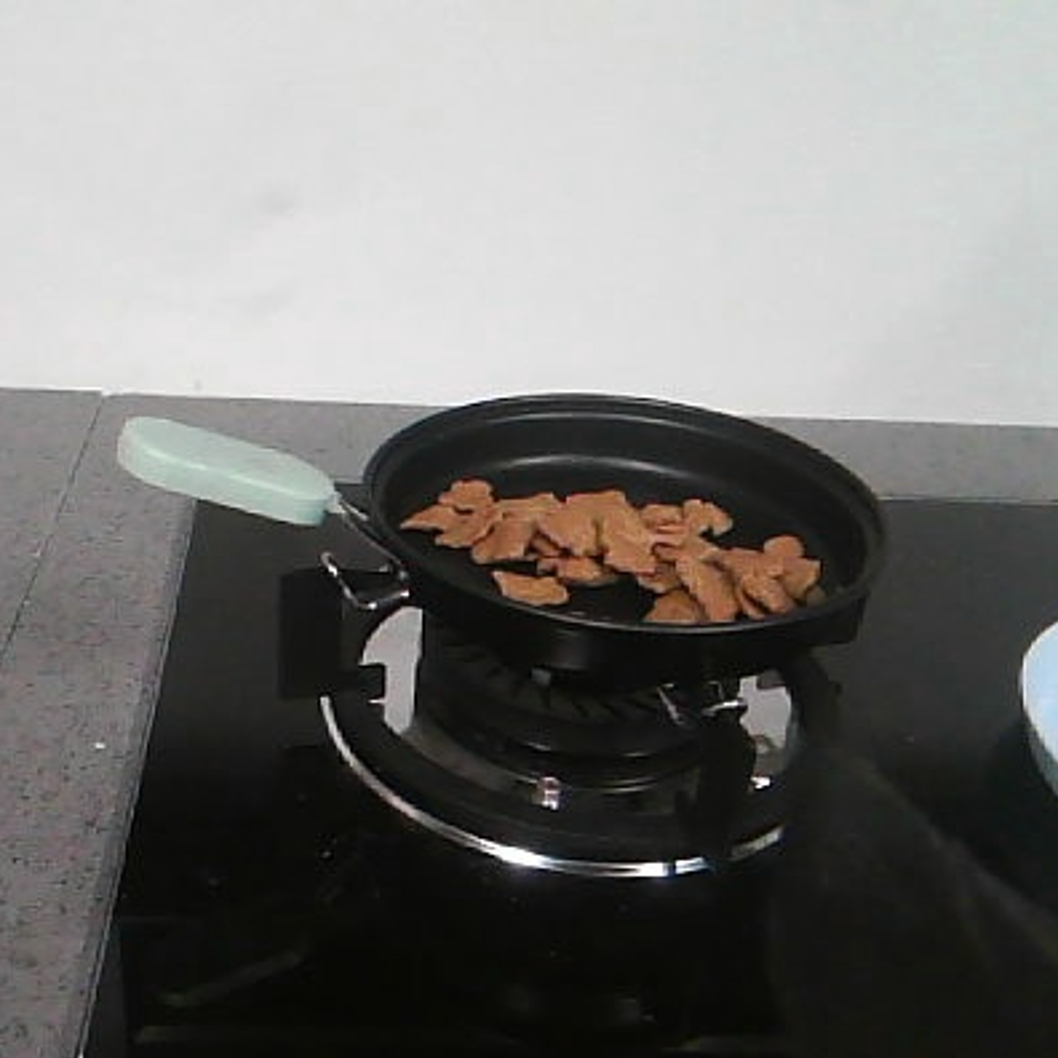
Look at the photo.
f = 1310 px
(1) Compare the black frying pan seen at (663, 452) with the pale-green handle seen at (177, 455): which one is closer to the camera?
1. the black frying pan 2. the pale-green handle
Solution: 2.
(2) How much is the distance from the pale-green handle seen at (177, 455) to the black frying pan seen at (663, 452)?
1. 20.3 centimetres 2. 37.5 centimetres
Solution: 1.
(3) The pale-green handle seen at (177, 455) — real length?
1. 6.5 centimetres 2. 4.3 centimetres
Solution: 1.
